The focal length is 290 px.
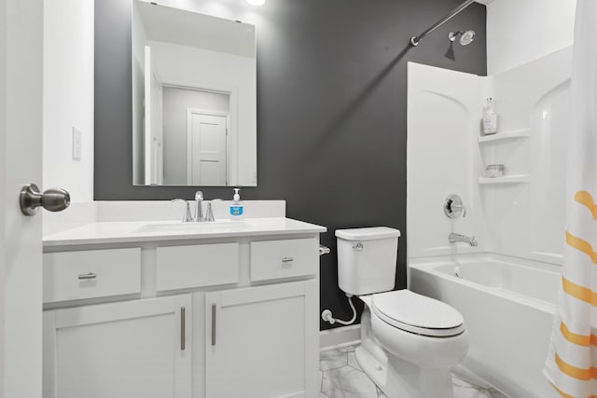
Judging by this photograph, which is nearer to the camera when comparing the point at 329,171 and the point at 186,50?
the point at 186,50

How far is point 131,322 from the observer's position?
985 millimetres

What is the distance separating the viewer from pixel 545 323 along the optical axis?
127cm

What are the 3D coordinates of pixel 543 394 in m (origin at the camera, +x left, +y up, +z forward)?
(-1.07, -0.86, 1.27)

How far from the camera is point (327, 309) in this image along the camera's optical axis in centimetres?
186

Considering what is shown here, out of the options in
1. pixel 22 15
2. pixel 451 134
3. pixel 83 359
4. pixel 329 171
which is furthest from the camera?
pixel 451 134

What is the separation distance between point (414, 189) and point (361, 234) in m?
0.67

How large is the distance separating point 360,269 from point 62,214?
1422 millimetres

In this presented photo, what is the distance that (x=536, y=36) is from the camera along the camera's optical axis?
205 centimetres

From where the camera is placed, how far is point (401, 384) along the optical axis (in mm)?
1326

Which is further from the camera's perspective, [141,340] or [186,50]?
[186,50]

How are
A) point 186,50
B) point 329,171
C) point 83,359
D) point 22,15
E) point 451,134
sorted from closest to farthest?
point 22,15
point 83,359
point 186,50
point 329,171
point 451,134

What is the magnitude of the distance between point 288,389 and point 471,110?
7.50 ft

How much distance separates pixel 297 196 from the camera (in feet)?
5.86

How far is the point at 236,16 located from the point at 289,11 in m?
0.33

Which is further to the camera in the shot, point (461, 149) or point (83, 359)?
point (461, 149)

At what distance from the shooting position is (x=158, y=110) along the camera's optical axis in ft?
5.00

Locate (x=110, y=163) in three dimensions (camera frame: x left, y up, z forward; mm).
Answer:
(940, 177, 1456)

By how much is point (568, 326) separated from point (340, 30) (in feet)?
6.23

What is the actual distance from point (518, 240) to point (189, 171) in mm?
2277

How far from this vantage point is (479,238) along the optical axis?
229 cm

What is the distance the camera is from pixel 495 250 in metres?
2.24

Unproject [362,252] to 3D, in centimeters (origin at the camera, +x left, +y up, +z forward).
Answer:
(-37, -31, 169)
